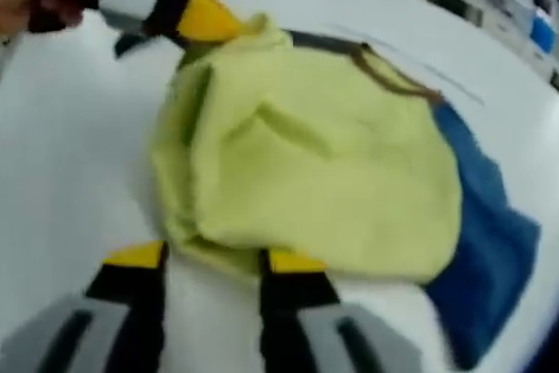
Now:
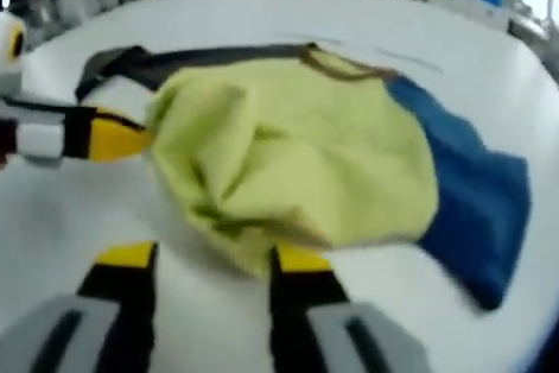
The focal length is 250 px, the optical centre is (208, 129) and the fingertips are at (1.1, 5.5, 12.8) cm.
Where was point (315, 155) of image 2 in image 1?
[344, 166]
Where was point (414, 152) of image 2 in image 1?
[444, 190]
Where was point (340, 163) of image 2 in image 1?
[367, 181]
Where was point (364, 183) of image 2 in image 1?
[387, 210]
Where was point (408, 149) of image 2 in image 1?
[439, 184]
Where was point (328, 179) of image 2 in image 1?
[350, 196]
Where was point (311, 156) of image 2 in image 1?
[340, 166]
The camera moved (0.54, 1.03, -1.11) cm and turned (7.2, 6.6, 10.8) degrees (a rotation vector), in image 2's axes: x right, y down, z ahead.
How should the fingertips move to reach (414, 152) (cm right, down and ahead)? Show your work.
In image 1: (444, 190)
Lens distortion: large, but it has little effect on this depth
With the camera's turn undone = (444, 190) rotated by (-7.2, -6.6, -10.8) degrees = (409, 176)
Disparity in y = 176 - 152 = 24 px
Pixels from centre = 176 - 129 = 47 px
Depth = (focal length * move down - pixels from centre * move ahead) / disparity = (250 * 1.03 - 47 * (-1.11)) / 24 = (257.5 - (-52.17)) / 24 = 309.67 / 24 = 12.9 cm
Right of the camera: about 14.3 cm
Down from the camera: about 1.6 cm
Offset = (right, down, depth) - fingertips = (14.3, 1.6, 12.9) - (1.1, 5.5, 12.8) = (13.2, -3.9, 0.1) cm
Between the fingers? no
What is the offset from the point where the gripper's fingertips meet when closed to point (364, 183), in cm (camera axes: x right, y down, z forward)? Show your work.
In image 1: (387, 210)
Lens distortion: large, but it has little effect on this depth
With the camera's turn undone = (387, 210) rotated by (-7.2, -6.6, -10.8) degrees = (367, 207)
Disparity in y = 207 - 183 = 24 px
Pixels from centre = 207 - 129 = 78 px
Depth = (focal length * move down - pixels from centre * move ahead) / disparity = (250 * 1.03 - 78 * (-1.11)) / 24 = (257.5 - (-86.58)) / 24 = 344.08 / 24 = 14.3 cm
Right of the camera: about 10.6 cm
Down from the camera: about 3.7 cm
Offset = (right, down, depth) - fingertips = (10.6, 3.7, 14.3) - (1.1, 5.5, 12.8) = (9.5, -1.8, 1.5) cm
Between the fingers? no
